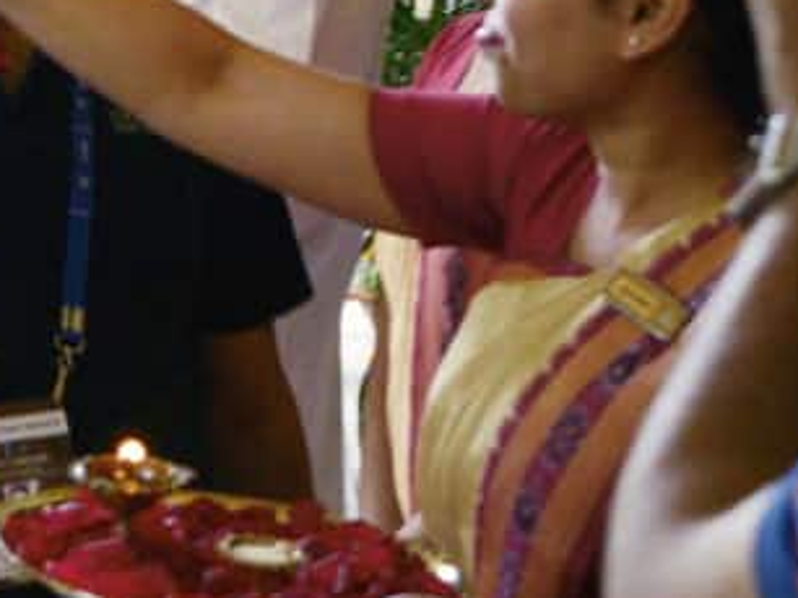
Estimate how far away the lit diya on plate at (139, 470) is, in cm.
285.5
